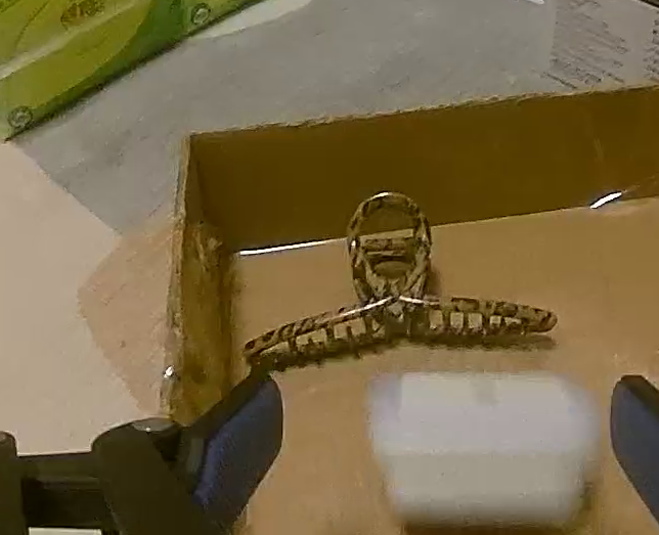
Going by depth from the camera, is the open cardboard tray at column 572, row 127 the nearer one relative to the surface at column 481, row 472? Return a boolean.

False

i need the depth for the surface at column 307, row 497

24.2 cm.

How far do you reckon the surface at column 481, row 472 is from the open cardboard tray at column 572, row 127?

15.4 cm.

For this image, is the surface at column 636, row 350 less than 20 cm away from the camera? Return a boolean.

False

